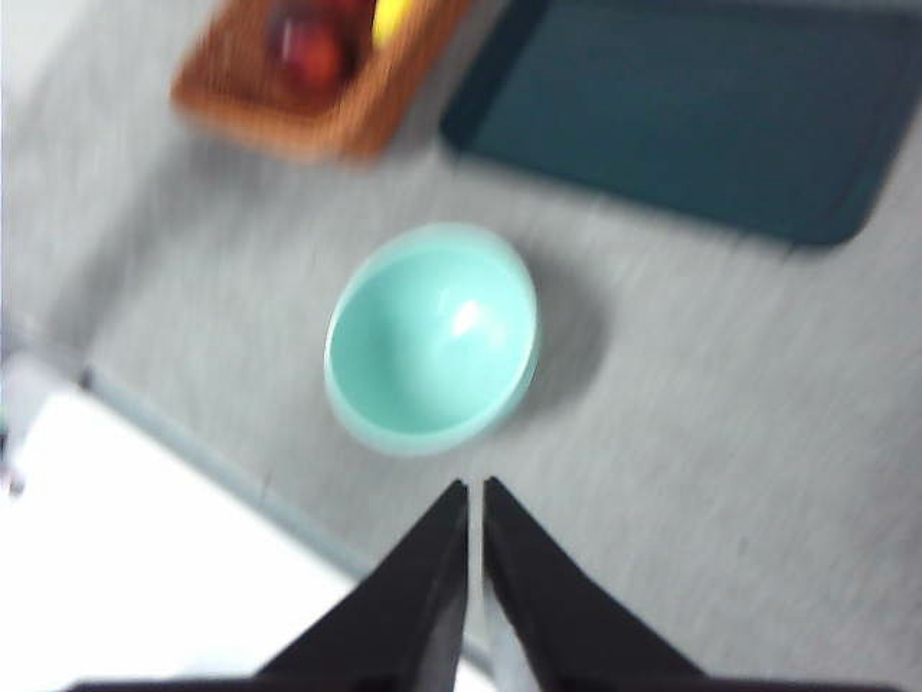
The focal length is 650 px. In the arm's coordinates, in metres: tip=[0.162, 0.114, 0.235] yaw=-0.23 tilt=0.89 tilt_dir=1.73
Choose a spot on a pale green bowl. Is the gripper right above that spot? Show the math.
Pale green bowl: at (430, 359)
Going straight down, the gripper lands at: (664, 588)
Error right in the image ≈ -0.122 m
Error up in the image ≈ 0.130 m
Image right, in the arm's axes = (cos(yaw), sin(yaw)) = (cos(-0.23), sin(-0.23)) = (0.974, -0.228)
Image up, in the arm's axes = (-sin(yaw), cos(yaw)) = (0.228, 0.974)
Move = error right × image right + error up × image up = -0.122 × (0.974, -0.228) + 0.130 × (0.228, 0.974) = (-0.089, 0.154) m
New position = tip + move = (0.162, 0.114) + (-0.089, 0.154) = (0.073, 0.268) m
Length of the move = √((-0.089)² + 0.154²) = 0.178 m
Lined up (within 0.02 m)? 0.178 ≥ 0.02, so no
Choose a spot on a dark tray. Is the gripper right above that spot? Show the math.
Dark tray: at (754, 116)
Going straight down, the gripper lands at: (664, 588)
Error right in the image ≈ 0.077 m
Error up in the image ≈ 0.244 m
Image right, in the arm's axes = (cos(yaw), sin(yaw)) = (cos(-0.23), sin(-0.23)) = (0.974, -0.228)
Image up, in the arm's axes = (-sin(yaw), cos(yaw)) = (0.228, 0.974)
Move = error right × image right + error up × image up = 0.077 × (0.974, -0.228) + 0.244 × (0.228, 0.974) = (0.131, 0.220) m
New position = tip + move = (0.162, 0.114) + (0.131, 0.220) = (0.293, 0.334) m
Length of the move = √(0.131² + 0.220²) = 0.256 m
Lined up (within 0.02 m)? 0.256 ≥ 0.02, so no
